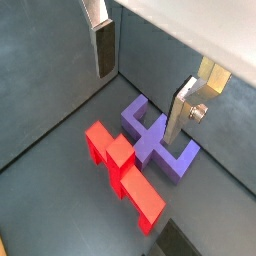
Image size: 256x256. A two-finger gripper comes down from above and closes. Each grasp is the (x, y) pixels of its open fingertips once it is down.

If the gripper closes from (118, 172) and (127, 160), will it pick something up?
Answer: No

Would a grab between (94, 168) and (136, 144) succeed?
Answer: Yes

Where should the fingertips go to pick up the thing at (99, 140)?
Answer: [[107, 187], [136, 146]]

